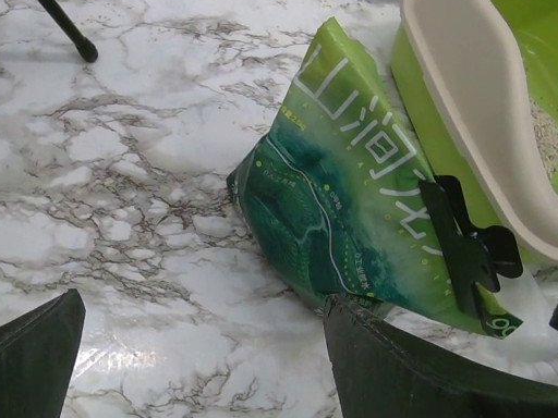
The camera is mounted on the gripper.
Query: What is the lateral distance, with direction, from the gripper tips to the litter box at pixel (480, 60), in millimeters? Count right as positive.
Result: 250
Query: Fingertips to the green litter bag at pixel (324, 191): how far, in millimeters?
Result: 198
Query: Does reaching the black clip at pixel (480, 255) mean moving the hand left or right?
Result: right
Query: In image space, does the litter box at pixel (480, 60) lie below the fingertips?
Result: no
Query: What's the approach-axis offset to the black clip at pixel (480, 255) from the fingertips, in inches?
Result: 2.8
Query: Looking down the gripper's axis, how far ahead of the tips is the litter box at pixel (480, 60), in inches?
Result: 12.1
